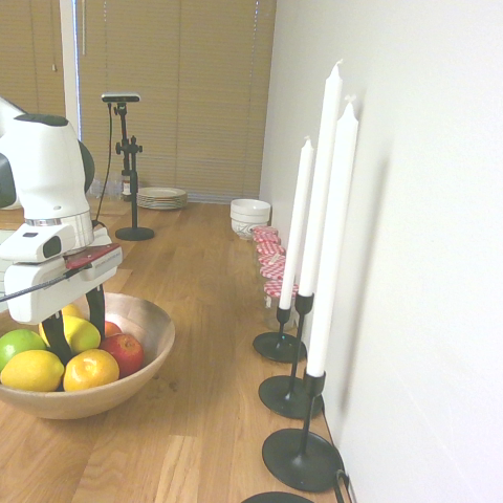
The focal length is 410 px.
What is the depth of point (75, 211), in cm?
54.4
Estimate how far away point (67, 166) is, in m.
0.526
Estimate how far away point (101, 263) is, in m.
0.638
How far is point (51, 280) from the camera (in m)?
0.545
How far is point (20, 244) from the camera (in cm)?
50.8
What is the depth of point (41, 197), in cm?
52.7
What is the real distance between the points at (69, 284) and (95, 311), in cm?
9.1
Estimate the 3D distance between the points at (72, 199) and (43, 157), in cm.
6.3
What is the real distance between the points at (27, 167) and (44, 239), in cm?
9.3
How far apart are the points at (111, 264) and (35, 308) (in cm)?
16.9
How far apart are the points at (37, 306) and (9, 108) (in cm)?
37.1
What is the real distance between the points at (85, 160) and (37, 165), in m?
0.141
